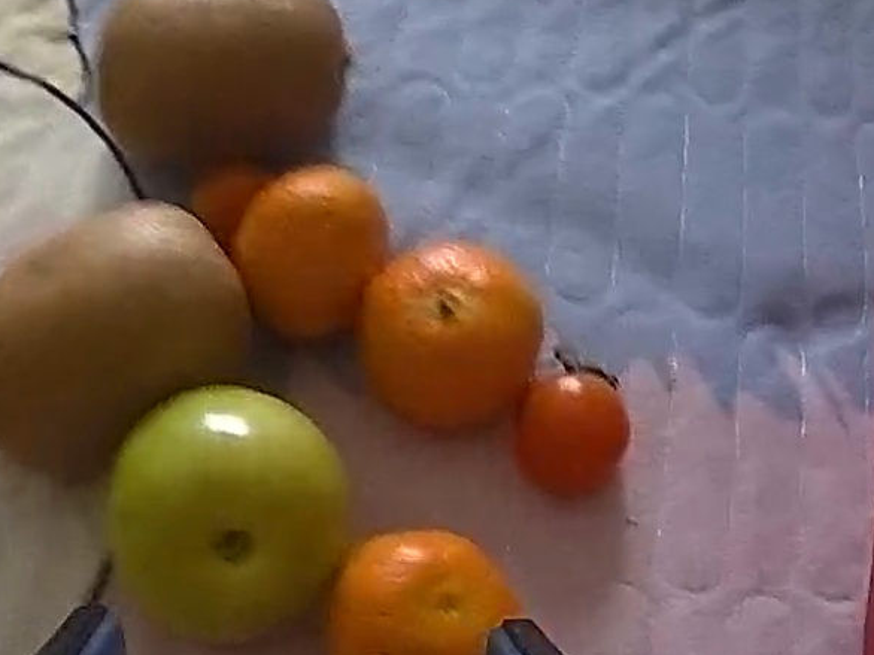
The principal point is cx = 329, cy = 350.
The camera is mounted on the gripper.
(1) Where in 3D space is the green apple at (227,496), relative to the camera? Use the camera axes x right, y down, z forward and give the answer in cm.
Solution: [-1.5, 2.2, 20.3]
